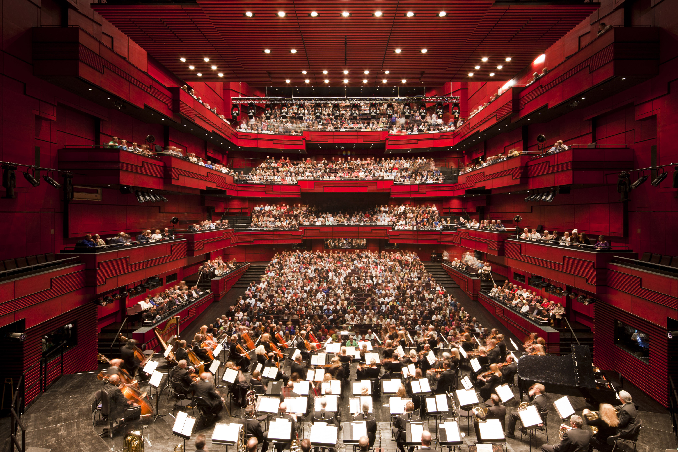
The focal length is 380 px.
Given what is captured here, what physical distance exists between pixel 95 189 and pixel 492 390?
50.0 ft

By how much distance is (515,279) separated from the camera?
21.0m

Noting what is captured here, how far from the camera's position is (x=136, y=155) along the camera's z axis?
1471 centimetres

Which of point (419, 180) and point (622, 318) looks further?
point (419, 180)

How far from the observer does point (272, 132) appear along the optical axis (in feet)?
97.9

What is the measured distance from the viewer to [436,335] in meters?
12.6

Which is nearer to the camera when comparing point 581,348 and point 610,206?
point 581,348

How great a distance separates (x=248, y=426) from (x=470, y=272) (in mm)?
17261

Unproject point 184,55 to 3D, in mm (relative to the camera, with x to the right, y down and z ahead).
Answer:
(-6925, -7618, 17140)

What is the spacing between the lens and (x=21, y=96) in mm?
11293

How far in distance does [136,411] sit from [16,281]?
428 centimetres

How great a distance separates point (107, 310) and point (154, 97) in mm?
9388

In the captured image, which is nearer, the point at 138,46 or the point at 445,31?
the point at 445,31

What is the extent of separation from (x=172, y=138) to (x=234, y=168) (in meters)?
9.65

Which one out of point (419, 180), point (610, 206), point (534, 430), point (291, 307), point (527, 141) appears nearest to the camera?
point (534, 430)

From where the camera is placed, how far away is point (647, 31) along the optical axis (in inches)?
431

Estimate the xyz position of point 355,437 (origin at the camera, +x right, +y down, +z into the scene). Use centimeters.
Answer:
(30, 376, 662)

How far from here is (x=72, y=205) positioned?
13.5 metres

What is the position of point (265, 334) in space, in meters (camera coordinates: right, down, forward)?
(-2.40, 3.56, 12.36)

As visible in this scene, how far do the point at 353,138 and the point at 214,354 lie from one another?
22480 mm

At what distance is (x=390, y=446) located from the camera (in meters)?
8.20

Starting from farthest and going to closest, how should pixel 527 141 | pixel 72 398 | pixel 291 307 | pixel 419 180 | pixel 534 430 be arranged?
pixel 419 180
pixel 527 141
pixel 291 307
pixel 72 398
pixel 534 430

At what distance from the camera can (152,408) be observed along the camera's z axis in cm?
958
